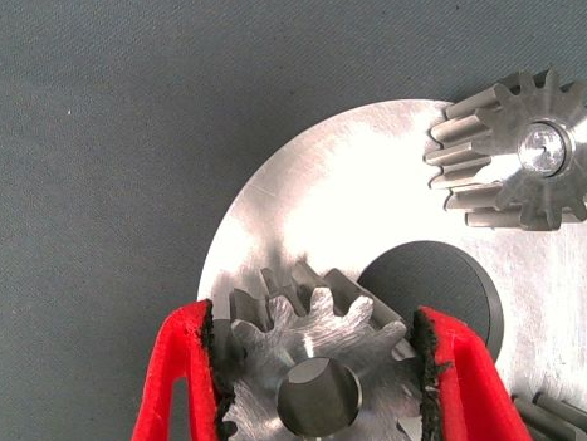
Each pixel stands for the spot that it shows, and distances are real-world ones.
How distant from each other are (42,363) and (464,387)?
110 millimetres

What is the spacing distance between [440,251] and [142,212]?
0.089m

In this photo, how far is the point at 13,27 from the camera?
131 mm

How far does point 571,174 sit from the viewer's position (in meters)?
0.127

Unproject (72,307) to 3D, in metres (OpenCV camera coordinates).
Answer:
(-0.062, 0.024, 0.133)

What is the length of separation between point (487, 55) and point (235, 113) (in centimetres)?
8.4

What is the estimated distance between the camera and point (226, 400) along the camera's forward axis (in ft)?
0.274

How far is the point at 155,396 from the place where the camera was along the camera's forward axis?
0.075 m

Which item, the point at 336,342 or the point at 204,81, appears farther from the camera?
the point at 204,81

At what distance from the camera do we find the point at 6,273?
5.12 inches

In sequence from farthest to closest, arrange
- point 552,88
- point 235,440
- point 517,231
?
point 517,231, point 552,88, point 235,440

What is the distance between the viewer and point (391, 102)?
0.145m

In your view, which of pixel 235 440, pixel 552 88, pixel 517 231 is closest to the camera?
pixel 235 440

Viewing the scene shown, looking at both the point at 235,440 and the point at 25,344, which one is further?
the point at 25,344

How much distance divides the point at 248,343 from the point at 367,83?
94 millimetres

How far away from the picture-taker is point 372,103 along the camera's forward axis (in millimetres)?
144

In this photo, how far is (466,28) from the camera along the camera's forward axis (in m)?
0.158

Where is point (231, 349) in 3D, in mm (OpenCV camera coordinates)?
(-11, 24, 90)

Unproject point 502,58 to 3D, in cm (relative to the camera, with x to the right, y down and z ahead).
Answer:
(6.7, -5.3, 16.0)

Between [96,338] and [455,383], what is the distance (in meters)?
0.097

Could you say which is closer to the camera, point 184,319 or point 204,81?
point 184,319

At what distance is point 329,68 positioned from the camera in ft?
0.488

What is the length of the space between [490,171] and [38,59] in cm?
12.6
